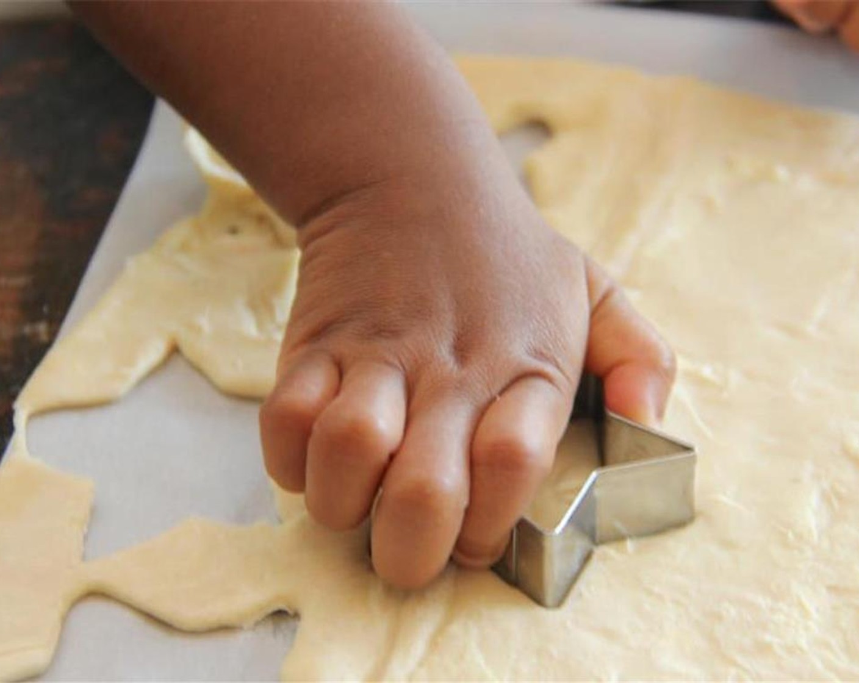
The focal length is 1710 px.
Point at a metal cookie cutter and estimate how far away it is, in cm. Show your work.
Position in the image: (603, 500)
Edge pixels: (520, 590), (663, 435)
Span in the image = sqrt((663 - 520)^2 + (590 - 435)^2) = 211 px
Physical span ≈ 4.6 cm
Depth = focal length * physical span / span in the image = 1710 * 4.6 / 211 = 37.3 cm
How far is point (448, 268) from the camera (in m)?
0.39
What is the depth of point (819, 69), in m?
0.53
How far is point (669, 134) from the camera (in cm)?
50.7
